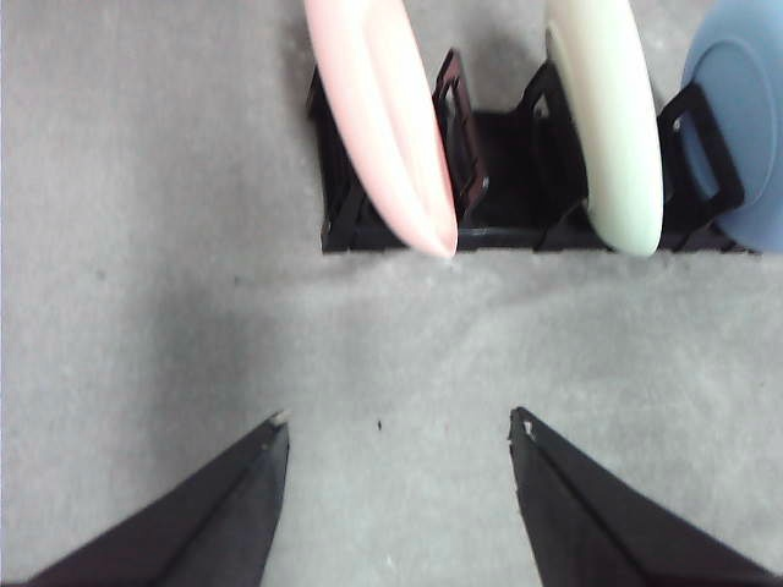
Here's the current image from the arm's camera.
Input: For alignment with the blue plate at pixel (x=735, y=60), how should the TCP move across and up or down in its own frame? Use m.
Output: Right: 0.228 metres, up: 0.088 metres
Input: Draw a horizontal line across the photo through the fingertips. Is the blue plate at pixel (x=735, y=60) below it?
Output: No
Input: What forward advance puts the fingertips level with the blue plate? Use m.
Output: Approximately 0.307 metres
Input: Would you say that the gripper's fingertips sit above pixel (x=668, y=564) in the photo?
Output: Yes
